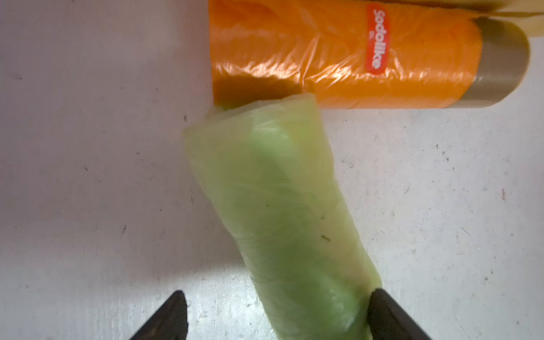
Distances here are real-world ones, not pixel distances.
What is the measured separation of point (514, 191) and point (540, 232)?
39mm

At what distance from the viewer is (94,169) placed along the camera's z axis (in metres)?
0.114

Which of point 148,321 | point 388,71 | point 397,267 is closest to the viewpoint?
point 148,321

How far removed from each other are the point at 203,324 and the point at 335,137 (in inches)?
4.61

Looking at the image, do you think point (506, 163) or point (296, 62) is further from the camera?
point (506, 163)

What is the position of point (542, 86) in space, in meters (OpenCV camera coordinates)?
(0.190, -0.055, 0.168)

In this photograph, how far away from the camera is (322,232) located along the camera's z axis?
8.5 cm

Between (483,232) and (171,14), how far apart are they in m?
0.225

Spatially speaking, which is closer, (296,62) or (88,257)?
(296,62)

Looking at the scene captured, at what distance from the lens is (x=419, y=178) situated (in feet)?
0.492

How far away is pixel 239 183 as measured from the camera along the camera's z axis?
8.0 centimetres

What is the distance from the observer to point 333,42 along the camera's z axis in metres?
0.092

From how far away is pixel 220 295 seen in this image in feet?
0.420

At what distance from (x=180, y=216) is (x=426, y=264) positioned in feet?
0.494

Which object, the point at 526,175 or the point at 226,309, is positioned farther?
the point at 526,175

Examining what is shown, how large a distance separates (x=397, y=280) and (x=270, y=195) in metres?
0.119

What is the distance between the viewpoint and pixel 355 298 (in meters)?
0.089

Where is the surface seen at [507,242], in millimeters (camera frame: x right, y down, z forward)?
(163, 47, 167)

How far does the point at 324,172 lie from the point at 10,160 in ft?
0.439

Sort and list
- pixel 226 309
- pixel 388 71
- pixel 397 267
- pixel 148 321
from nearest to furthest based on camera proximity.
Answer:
pixel 148 321, pixel 388 71, pixel 226 309, pixel 397 267

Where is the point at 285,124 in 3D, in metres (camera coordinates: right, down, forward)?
(0.004, -0.014, 0.080)

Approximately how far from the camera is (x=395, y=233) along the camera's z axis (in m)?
0.148

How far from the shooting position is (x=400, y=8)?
0.336 ft
